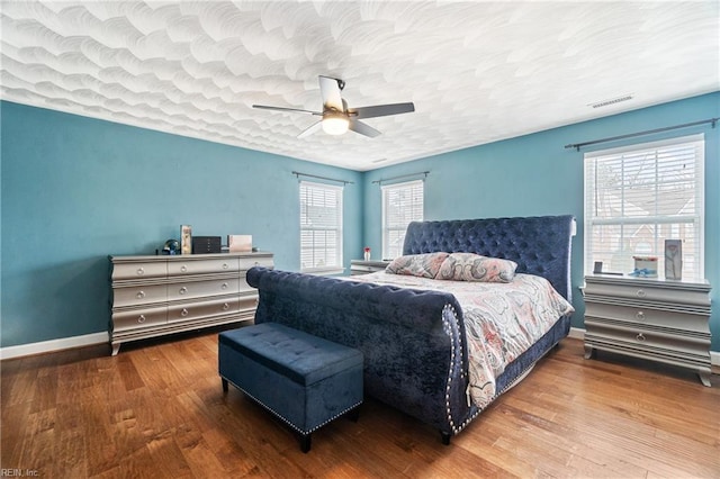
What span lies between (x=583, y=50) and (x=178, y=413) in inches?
156

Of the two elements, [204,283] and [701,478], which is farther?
[204,283]

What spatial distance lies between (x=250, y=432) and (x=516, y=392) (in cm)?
199

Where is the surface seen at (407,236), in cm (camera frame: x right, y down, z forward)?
(78, -5, 495)

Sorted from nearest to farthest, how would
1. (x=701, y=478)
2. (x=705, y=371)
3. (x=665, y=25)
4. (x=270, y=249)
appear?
(x=701, y=478)
(x=665, y=25)
(x=705, y=371)
(x=270, y=249)

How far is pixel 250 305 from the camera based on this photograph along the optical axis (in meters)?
4.19

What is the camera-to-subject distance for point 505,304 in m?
2.39

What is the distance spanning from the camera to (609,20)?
6.45ft

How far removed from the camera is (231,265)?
4.00 metres

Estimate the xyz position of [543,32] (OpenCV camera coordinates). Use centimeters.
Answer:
(126, -142, 208)

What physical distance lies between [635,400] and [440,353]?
71.0 inches

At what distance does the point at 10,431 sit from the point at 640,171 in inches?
225

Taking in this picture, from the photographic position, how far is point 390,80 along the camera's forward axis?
271 centimetres

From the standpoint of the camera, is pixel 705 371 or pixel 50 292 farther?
pixel 50 292

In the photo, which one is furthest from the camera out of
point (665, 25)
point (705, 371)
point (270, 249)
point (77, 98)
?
point (270, 249)

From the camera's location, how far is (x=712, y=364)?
9.39ft

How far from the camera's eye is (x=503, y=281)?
10.6ft

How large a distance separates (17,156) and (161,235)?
4.84ft

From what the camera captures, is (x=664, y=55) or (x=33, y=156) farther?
(x=33, y=156)

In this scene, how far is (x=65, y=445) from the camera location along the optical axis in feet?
5.88

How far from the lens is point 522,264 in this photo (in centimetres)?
377

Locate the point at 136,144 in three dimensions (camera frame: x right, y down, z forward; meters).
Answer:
(-2.75, -1.17, 3.75)

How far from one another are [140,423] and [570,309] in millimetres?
3956
